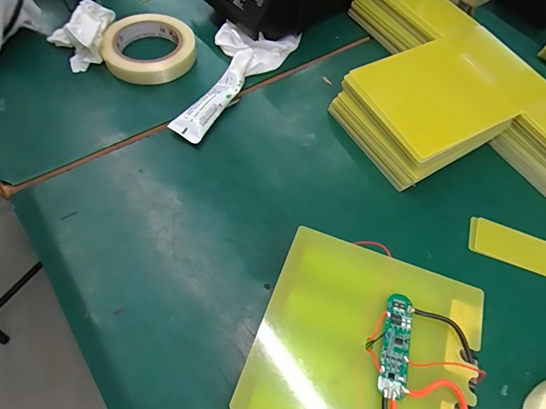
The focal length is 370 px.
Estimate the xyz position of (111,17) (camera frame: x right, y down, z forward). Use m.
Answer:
(-0.209, -0.242, 0.473)

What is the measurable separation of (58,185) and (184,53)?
21.5cm

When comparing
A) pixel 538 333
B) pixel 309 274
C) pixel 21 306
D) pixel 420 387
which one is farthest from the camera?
pixel 21 306

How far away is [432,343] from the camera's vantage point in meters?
0.244

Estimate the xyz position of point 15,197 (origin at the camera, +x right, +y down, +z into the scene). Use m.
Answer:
(-0.241, -0.007, 0.343)

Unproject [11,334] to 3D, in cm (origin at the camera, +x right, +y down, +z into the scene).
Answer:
(-66.7, 33.0, 93.7)

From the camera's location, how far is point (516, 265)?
1.196ft

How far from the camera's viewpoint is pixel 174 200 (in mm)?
366

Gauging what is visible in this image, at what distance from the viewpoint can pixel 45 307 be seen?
944 mm

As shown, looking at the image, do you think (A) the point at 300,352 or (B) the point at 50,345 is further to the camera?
(B) the point at 50,345

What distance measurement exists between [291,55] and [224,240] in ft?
0.933

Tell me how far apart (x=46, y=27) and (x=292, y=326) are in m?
0.499

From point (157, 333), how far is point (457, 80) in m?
0.413

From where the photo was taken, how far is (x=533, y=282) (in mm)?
357

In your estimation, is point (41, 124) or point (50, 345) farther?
point (50, 345)

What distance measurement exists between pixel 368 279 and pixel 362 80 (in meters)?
0.238

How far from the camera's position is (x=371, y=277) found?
26.9cm

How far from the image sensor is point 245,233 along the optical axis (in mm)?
357

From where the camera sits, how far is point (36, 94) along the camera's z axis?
0.421 m

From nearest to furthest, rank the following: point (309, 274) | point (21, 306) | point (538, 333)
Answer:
point (309, 274), point (538, 333), point (21, 306)

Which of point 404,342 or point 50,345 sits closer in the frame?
point 404,342

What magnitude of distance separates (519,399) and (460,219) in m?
0.168

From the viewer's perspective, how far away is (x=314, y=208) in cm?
37.8
